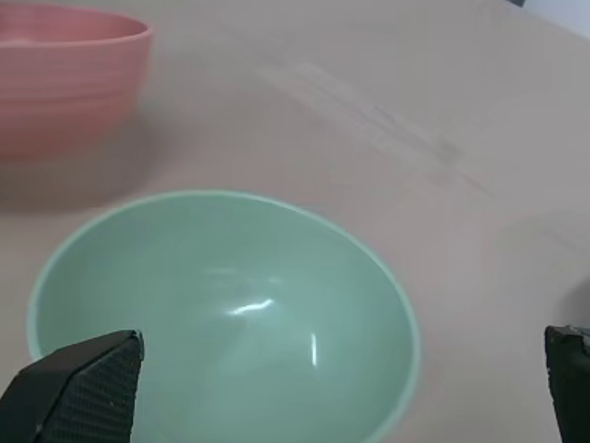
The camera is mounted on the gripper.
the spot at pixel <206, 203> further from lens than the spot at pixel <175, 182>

no

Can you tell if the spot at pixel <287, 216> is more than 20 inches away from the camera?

no

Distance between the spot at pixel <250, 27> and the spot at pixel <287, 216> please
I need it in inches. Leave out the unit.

12.2

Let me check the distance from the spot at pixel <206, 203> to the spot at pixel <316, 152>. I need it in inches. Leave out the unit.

6.1

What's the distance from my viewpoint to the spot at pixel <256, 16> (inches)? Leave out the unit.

21.4

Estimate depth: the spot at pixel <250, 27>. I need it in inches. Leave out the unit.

20.6

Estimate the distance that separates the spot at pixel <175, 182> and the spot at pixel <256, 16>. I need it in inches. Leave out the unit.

10.2

